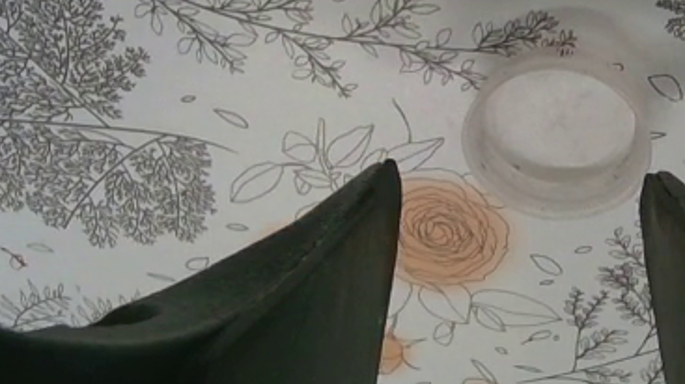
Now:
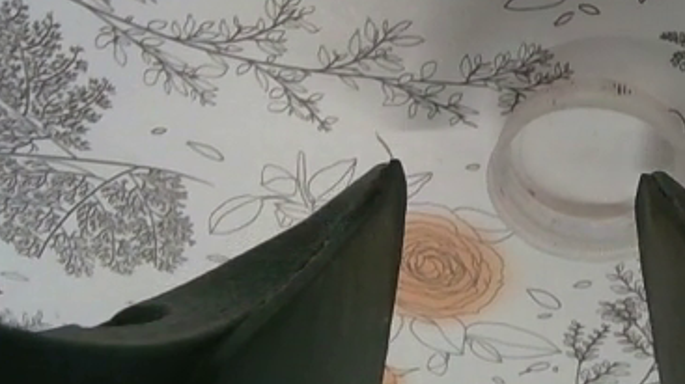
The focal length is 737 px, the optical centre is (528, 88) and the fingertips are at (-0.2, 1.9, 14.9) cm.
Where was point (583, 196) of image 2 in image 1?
[584, 163]
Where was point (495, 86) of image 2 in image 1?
[504, 52]
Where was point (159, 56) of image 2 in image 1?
[193, 25]
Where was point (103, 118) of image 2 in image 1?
[137, 86]
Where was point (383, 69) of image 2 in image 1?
[401, 37]
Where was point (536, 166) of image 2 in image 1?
[540, 133]
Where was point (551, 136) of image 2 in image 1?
[554, 103]
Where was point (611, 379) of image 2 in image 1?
[609, 347]
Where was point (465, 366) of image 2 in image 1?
[470, 335]
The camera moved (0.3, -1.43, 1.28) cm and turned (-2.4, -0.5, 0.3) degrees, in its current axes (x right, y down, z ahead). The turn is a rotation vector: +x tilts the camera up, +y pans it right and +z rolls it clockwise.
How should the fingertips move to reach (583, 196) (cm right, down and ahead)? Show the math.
In image 1: (584, 163)
Lens distortion: small
With the camera's turn undone = (584, 163) rotated by (2.4, 0.5, -0.3) degrees = (591, 132)
Shift in y = 132 − 196 = -64 px
Pixels from centre = 132 − 88 = 44 px
Depth = (focal length × move down − pixels from centre × move ahead) ÷ shift = (737 × (-1.43) − 44 × 1.28) ÷ (-64) = (-1053.91 − 56.32) ÷ (-64) = -1110.23 ÷ (-64) = 17.3 cm
Right of the camera = (x − centre x) × depth ÷ focal length = (583 − 528) × 17.3 ÷ 737 = 1.3 cm
Down from the camera = (y − centre y) × depth ÷ focal length = (196 − 88) × 17.3 ÷ 737 = 2.5 cm
Offset = (right, down, depth) − fingertips = (1.3, 2.5, 17.3) − (-0.2, 1.9, 14.9) = (1.5, 0.6, 2.4) cm
Between the fingers? no
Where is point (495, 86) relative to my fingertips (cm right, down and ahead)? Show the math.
In image 1: (504, 52)
Lens distortion: small
With the camera's turn undone = (504, 52) rotated by (2.4, 0.5, -0.3) degrees = (510, 21)
Shift in y = 21 − 86 = -65 px
Pixels from centre = 21 − 88 = -67 px
Depth = (focal length × move down − pixels from centre × move ahead) ÷ shift = (737 × (-1.43) − (-67) × 1.28) ÷ (-65) = (-1053.91 − (-85.76)) ÷ (-65) = -968.15 ÷ (-65) = 14.9 cm
Right of the camera = (x − centre x) × depth ÷ focal length = (495 − 528) × 14.9 ÷ 737 = -0.7 cm
Down from the camera = (y − centre y) × depth ÷ focal length = (86 − 88) × 14.9 ÷ 737 = 0.0 cm
Offset = (right, down, depth) − fingertips = (-0.7, 0.0, 14.9) − (-0.2, 1.9, 14.9) = (-0.5, -1.9, 0.0) cm
Between the fingers? maybe
